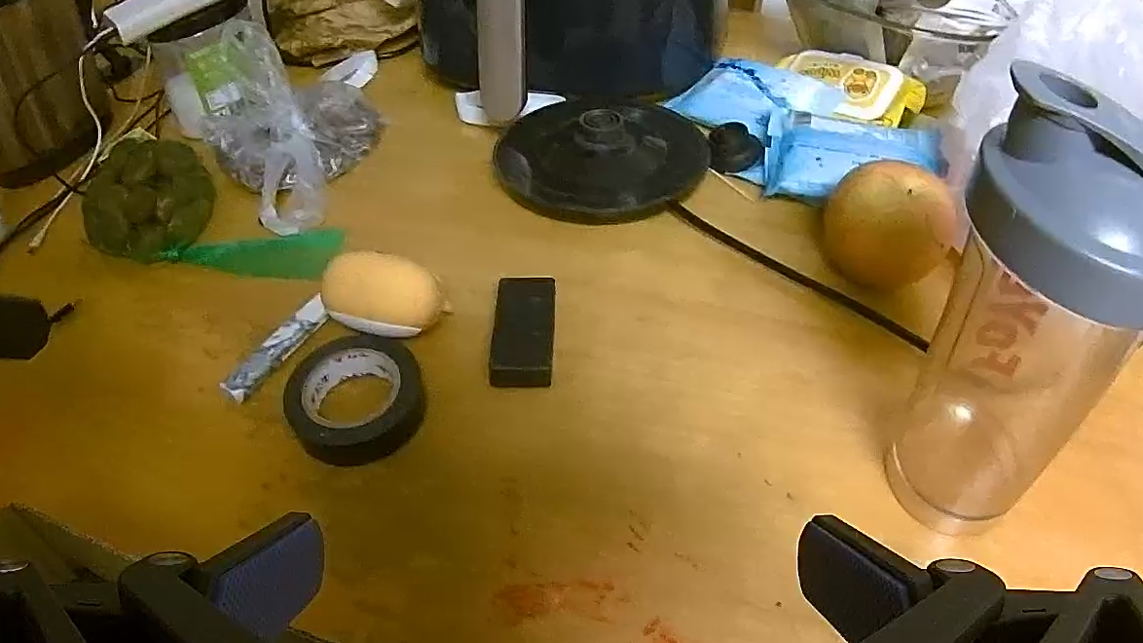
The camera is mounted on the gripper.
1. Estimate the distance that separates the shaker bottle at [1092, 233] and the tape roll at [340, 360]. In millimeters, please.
332
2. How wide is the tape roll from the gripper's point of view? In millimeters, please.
69
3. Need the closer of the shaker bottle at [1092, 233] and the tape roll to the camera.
shaker bottle
